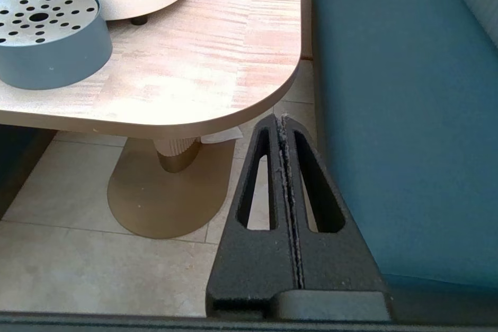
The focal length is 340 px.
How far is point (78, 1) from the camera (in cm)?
35.0
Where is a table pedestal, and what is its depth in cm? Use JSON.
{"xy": [169, 180], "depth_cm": 110.9}
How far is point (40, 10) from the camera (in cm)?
33.2
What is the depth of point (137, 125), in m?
0.308
